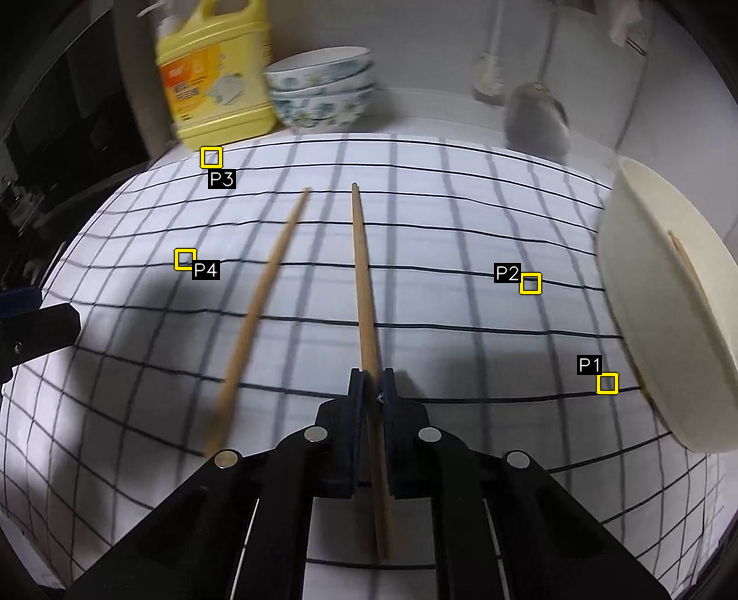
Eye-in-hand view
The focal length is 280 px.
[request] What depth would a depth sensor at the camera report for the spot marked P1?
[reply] About 0.125 m
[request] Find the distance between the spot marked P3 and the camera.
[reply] About 0.237 m
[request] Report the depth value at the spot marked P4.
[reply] About 0.170 m
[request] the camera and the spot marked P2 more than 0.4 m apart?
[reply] No
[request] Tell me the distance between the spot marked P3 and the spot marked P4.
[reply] About 0.152 m
